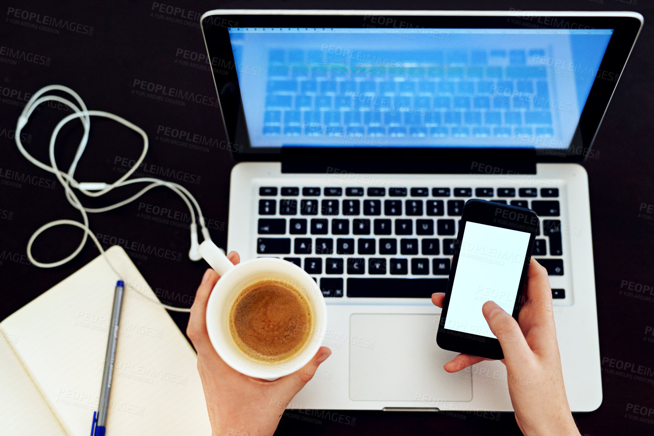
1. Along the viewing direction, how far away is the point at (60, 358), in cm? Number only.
49.2
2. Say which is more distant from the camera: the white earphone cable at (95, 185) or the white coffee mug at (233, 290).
white earphone cable
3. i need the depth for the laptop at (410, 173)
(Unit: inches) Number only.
19.9
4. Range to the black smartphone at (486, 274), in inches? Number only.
18.4
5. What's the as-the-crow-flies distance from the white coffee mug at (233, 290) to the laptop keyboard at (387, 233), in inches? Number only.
5.7
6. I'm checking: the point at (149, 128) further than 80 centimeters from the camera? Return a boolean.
false
